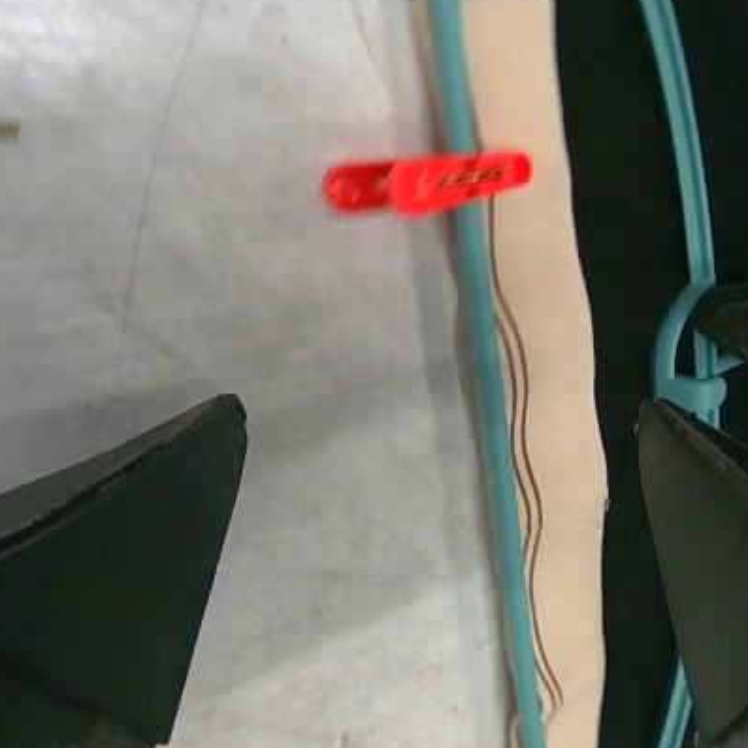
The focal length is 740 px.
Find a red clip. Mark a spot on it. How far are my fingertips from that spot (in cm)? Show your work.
Where the fingertips would meet: at (444, 412), depth ≈ 14.9 cm
Red clip: at (441, 181), depth ≈ 17.1 cm
Ahead = object depth - fingertip depth = 17.1 - 14.9 = 2.2 cm
Right of the fingertips ≈ -0.1 cm
Down from the fingertips ≈ -5.1 cm
Total distance = √(ahead² + right² + down²) = √(2.2² + (-0.1)² + (-5.1)²) = 5.6 cm
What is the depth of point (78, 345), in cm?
14.3
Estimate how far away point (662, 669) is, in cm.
27.3
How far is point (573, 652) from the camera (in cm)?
24.8
